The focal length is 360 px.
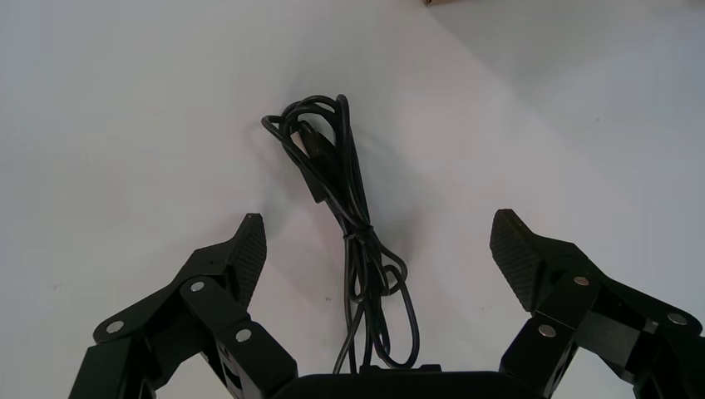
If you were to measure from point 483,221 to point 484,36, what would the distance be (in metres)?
0.115

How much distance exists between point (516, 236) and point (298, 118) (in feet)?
0.377

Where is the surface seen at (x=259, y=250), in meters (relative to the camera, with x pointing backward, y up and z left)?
(-0.142, -0.018, 0.037)

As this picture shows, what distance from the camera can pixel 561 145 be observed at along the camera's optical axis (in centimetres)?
25.0

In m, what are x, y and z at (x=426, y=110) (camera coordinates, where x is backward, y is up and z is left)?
(-0.214, 0.055, -0.043)

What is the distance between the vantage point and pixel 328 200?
185 mm

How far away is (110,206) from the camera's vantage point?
0.529 feet

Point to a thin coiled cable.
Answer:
[363,233]

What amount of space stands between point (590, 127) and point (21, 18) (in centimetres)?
32.6

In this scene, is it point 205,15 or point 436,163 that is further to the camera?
point 436,163

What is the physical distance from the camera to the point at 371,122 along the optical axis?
7.98 inches

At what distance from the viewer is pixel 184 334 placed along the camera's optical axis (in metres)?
0.100

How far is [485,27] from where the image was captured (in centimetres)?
22.4

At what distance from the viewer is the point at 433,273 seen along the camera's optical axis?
0.223m

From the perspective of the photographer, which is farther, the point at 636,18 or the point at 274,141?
the point at 636,18

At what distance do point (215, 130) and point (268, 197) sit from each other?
0.041 meters

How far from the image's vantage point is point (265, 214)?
0.185 meters

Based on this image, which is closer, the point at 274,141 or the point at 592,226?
the point at 274,141
